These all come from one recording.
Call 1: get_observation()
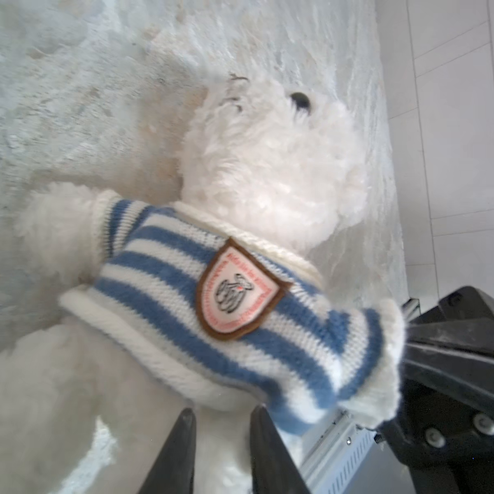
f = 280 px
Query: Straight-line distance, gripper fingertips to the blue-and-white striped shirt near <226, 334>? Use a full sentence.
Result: The separation between the fingertips and the blue-and-white striped shirt near <226, 334> measures 0.028 metres.
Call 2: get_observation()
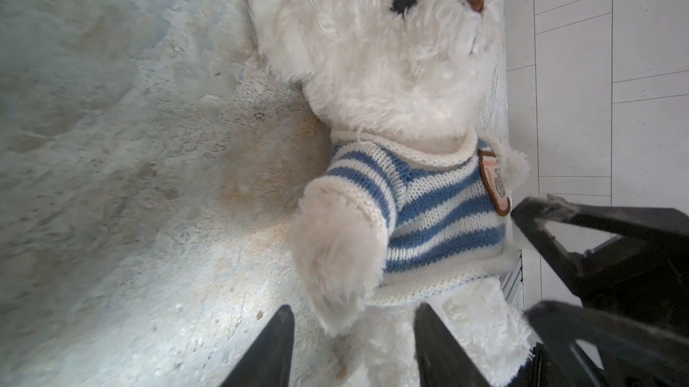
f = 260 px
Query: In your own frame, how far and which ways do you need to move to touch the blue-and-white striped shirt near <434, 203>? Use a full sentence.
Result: To land the fingertips on the blue-and-white striped shirt near <434, 203>, translate the gripper 0.043 metres to the right, 0.012 metres up and 0.051 metres forward.
